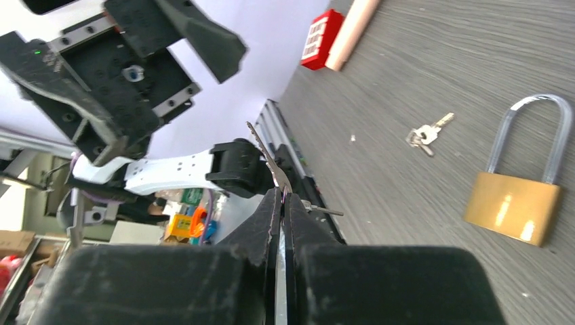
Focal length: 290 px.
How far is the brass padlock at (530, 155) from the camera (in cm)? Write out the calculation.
Physical span ≈ 11.4 cm
Edge pixels: (502, 233), (552, 95)
Span in pixels = √((552 - 502)² + (233 - 95)²) = 147 px
Depth = focal length × physical span / span in pixels = 290 × 11.4 / 147 = 22.5 cm
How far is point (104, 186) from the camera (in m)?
0.530
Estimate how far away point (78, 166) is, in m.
0.480
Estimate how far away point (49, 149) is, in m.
0.689
